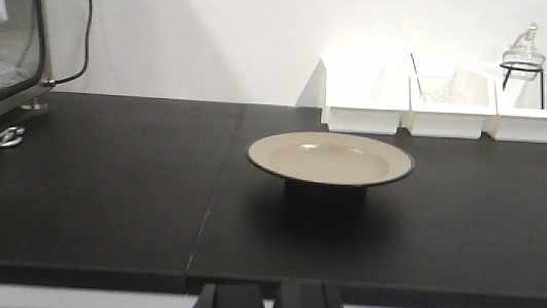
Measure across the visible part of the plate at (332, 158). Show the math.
Physical span ≈ 21.8 cm
Opposite edges: (248, 149), (412, 167)
Span in the image = √((412 - 248)² + (167 - 149)²) = 165 px
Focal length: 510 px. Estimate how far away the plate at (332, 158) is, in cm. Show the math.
Depth = focal length × physical span / span in the image = 510 × 21.8 / 165 = 67.4 cm
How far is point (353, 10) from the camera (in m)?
1.106
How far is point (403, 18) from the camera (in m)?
1.108
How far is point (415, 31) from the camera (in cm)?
111.7
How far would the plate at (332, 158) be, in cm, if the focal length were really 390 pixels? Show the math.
Depth = focal length × physical span / span in the image = 390 × 21.8 / 165 = 51.5 cm
